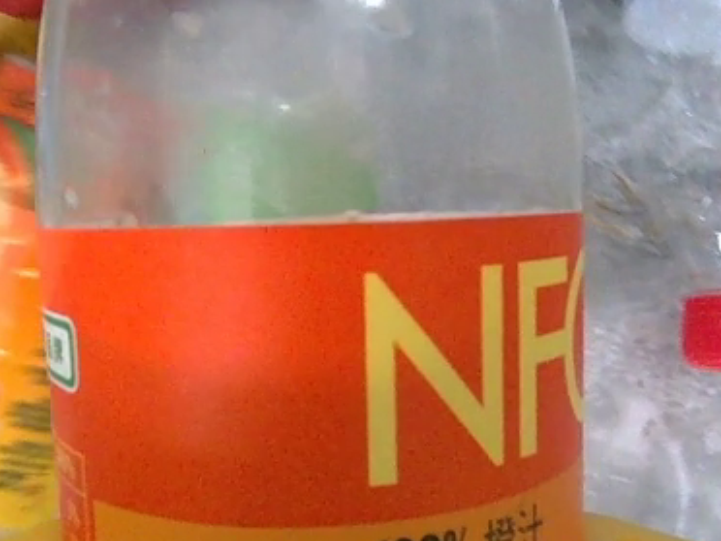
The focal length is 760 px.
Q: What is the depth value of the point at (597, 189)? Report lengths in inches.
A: 9.5 in
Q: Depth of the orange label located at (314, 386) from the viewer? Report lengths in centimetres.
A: 5.5 cm
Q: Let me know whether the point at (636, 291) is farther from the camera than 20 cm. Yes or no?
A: Yes
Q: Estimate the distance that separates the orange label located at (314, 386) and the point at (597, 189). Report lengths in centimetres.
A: 20.4 cm
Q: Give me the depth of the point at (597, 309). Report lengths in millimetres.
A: 236 mm
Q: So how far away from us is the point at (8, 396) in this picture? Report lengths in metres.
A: 0.196 m
